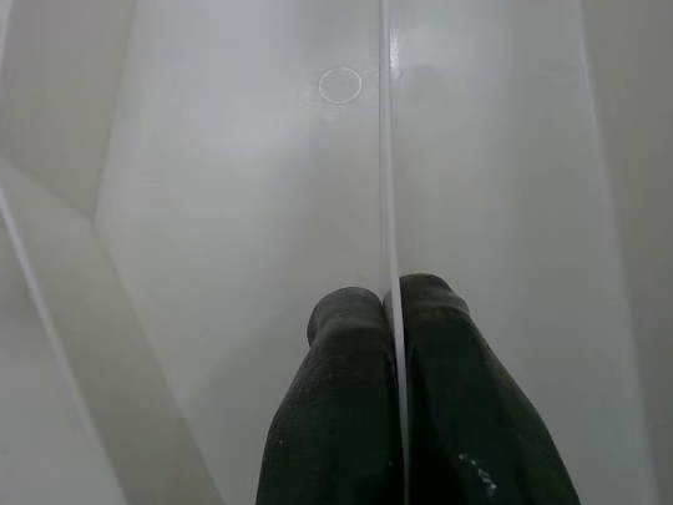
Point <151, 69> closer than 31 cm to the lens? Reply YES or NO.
YES
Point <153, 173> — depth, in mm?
Looks like 143 mm.
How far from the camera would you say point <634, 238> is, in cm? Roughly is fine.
The depth is 12 cm.
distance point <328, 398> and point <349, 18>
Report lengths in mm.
They're about 125 mm apart.
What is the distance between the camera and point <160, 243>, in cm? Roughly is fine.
The depth is 13 cm.
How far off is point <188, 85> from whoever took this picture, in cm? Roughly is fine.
I'd say 15 cm.
